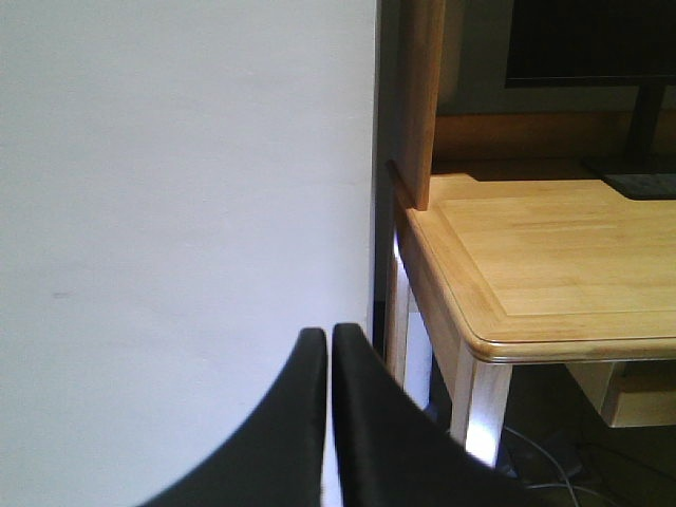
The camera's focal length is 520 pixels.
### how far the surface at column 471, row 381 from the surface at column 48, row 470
78.1 cm

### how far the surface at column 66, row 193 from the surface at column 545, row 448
121.0 cm

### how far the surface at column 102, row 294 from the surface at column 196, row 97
32.9 cm

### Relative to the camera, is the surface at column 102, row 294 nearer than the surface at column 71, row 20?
no

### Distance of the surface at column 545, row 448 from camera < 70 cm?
no

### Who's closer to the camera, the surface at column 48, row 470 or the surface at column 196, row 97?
the surface at column 196, row 97

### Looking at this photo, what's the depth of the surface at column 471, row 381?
50.7 cm

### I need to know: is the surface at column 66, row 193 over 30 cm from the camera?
yes

